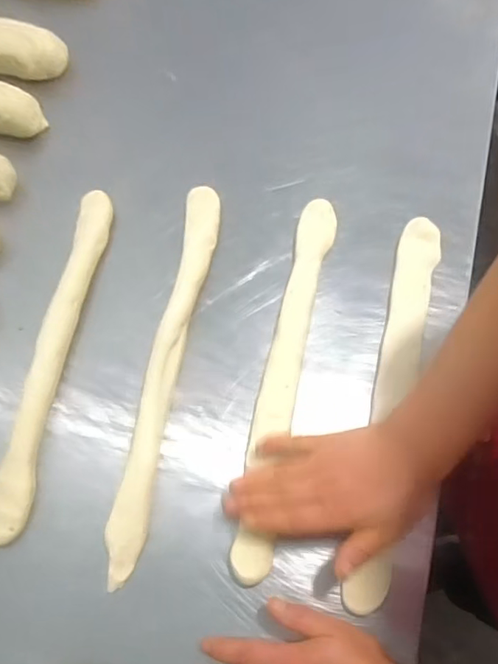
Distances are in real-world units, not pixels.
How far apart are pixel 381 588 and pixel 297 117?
492 mm

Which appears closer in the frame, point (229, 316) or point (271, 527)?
point (271, 527)

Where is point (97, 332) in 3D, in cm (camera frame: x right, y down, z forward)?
(-14.3, 1.1, 51.7)

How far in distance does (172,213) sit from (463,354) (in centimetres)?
33.5

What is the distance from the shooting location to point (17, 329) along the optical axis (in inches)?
20.48

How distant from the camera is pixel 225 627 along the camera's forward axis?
39.4 centimetres

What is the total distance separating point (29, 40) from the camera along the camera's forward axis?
0.66m

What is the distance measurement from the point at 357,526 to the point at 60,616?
264mm

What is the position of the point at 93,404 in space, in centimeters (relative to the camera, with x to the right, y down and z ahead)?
(-14.3, 7.4, 48.1)

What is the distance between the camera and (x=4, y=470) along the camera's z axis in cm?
43.7

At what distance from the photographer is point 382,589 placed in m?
0.40

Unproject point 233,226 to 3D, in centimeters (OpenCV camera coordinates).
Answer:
(-1.5, -8.9, 58.4)

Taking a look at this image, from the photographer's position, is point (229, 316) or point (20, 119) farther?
point (20, 119)

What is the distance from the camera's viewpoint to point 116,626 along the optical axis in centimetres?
39.4

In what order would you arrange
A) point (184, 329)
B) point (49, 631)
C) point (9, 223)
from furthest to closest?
point (9, 223), point (184, 329), point (49, 631)

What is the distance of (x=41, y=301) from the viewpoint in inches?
21.60

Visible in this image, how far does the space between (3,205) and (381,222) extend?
0.39 metres

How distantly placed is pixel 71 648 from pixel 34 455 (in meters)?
0.17

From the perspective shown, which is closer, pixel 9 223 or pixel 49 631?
pixel 49 631

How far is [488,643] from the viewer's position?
3.367 ft

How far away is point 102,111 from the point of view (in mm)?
634

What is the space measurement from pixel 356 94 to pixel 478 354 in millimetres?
389

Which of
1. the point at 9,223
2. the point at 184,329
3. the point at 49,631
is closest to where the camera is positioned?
the point at 49,631
